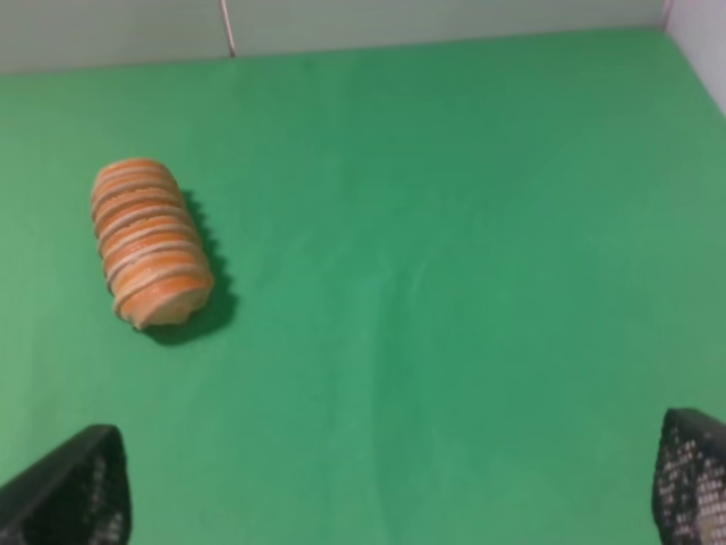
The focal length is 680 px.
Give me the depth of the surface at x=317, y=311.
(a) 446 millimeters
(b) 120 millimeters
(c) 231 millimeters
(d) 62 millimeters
a

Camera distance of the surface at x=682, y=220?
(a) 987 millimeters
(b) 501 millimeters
b

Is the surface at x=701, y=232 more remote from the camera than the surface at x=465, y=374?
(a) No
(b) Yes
b

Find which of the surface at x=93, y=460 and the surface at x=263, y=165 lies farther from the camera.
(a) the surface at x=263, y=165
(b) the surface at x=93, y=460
a

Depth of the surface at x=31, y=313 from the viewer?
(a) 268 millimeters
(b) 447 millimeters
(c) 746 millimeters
b

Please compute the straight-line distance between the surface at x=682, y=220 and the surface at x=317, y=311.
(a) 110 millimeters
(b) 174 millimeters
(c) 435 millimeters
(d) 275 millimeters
d

